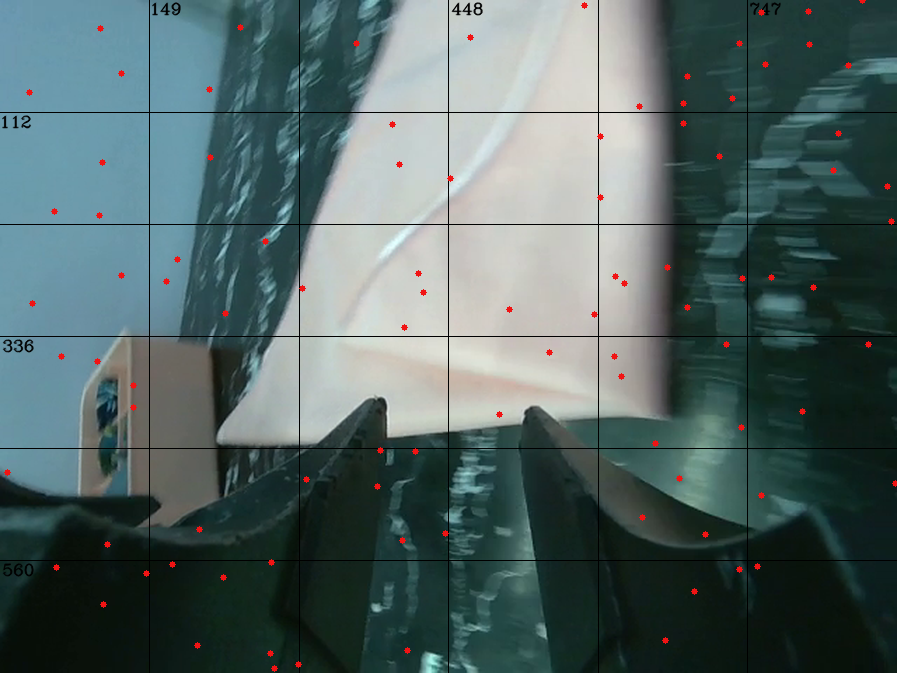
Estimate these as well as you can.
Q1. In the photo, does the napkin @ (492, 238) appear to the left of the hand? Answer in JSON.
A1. {"answer": false}

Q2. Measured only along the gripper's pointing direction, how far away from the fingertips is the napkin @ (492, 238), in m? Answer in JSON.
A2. {"answer_m": 0.144}

